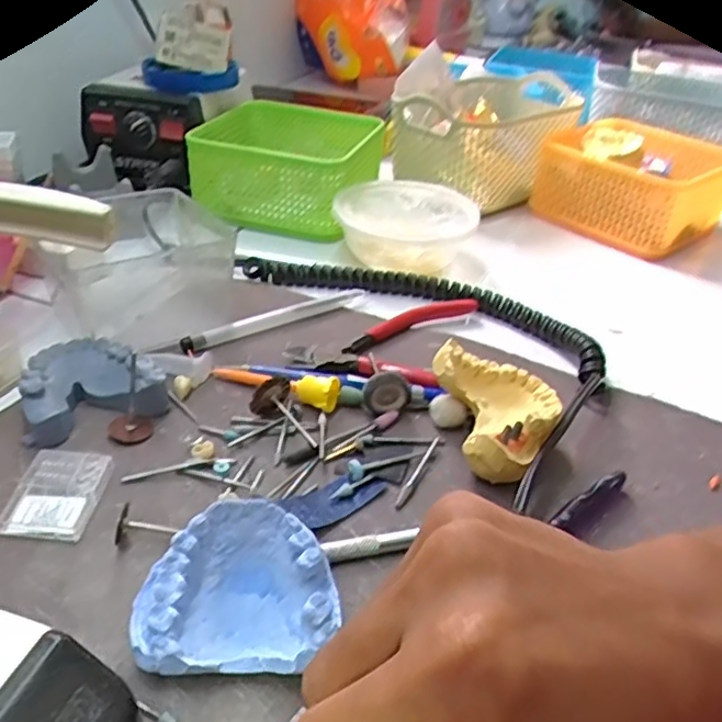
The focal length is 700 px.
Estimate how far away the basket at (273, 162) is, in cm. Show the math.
Edge pixels: (185, 140), (378, 172)
True size ≈ 16.3 cm
Apparent size = √((378 - 185)² + (172 - 140)²) = 196 px
Depth = focal length · true size / apparent size = 700 · 16.3 / 196 = 58.2 cm
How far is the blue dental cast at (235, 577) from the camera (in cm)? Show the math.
Edge pixels: (130, 614), (341, 613)
True size ≈ 7.5 cm
Apparent size = √((341 - 130)² + (614 - 613)²) = 211 px
Depth = focal length · true size / apparent size = 700 · 7.5 / 211 = 24.9 cm
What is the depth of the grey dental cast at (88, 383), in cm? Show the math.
Edge pixels: (22, 414), (164, 373)
True size ≈ 7.5 cm
Apparent size = √((164 - 22)² + (414 - 373)²) = 148 px
Depth = focal length · true size / apparent size = 700 · 7.5 / 148 = 35.5 cm
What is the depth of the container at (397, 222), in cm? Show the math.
Edge pixels: (332, 209), (478, 226)
True size ≈ 10.9 cm
Apparent size = √((478 - 332)² + (226 - 209)²) = 147 px
Depth = focal length · true size / apparent size = 700 · 10.9 / 147 = 51.9 cm
